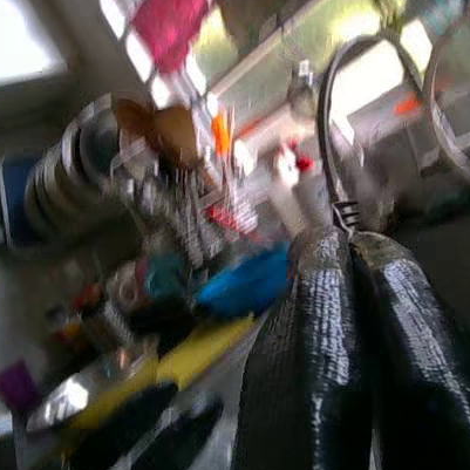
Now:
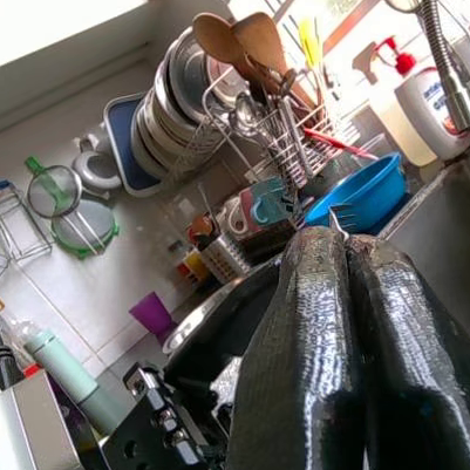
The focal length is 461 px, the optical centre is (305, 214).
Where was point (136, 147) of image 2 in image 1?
[28, 204]
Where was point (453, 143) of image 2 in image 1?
hidden
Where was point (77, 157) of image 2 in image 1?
out of view
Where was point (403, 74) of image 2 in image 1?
[301, 174]
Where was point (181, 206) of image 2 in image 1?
[67, 269]
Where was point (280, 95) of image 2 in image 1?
[188, 177]
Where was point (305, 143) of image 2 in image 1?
[206, 223]
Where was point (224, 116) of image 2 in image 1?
[129, 189]
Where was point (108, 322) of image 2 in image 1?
out of view
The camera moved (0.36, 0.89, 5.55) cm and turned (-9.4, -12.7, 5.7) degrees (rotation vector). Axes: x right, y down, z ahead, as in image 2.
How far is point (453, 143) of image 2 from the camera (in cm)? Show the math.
Match in image 1: hidden, so can't triangulate
Depth by eye ≈ 63.6 cm
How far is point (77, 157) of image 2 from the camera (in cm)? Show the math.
Match in image 1: out of view, so can't triangulate
Depth by eye ≈ 104.6 cm
